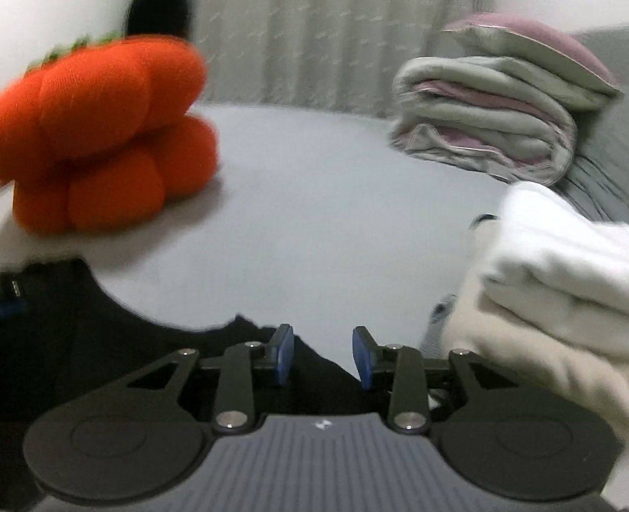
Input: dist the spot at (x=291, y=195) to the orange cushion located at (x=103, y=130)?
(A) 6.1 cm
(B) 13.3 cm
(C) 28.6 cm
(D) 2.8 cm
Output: (C) 28.6 cm
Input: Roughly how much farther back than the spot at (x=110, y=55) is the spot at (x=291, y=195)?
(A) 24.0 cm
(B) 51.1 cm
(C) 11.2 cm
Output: (A) 24.0 cm
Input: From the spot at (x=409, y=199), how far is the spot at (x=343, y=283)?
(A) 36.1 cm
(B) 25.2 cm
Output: (B) 25.2 cm
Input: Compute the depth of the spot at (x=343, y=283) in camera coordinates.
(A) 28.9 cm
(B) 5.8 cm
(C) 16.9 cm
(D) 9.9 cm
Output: (A) 28.9 cm
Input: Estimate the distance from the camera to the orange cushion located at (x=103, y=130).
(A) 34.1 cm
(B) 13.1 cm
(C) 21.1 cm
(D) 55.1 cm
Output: (C) 21.1 cm
